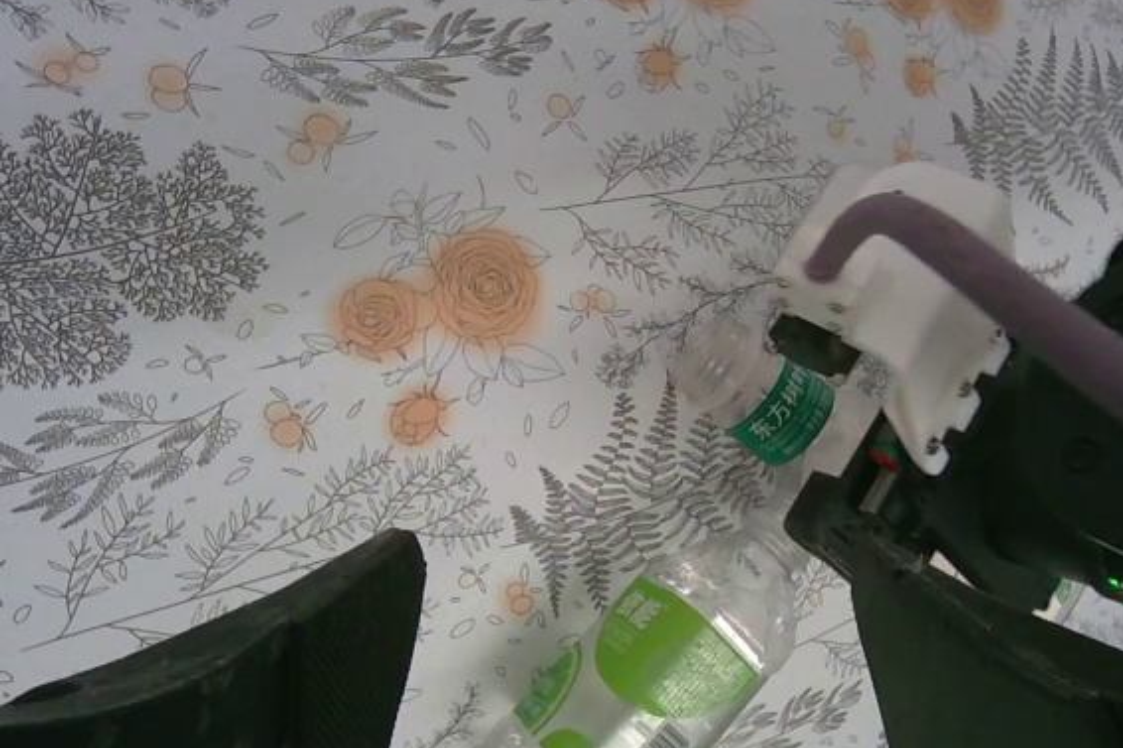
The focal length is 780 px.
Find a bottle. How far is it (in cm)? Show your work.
Location: (610, 731)
Edges: (593, 628), (721, 734)
Apparent size = sqrt((721 - 593)**2 + (734 - 628)**2) = 166 px
Actual size ~ 6.1 cm
Distance = focal length * actual size / apparent size = 780 * 6.1 / 166 = 28.7 cm
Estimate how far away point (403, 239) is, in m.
0.28
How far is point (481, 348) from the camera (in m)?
0.30
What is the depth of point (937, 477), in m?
0.22
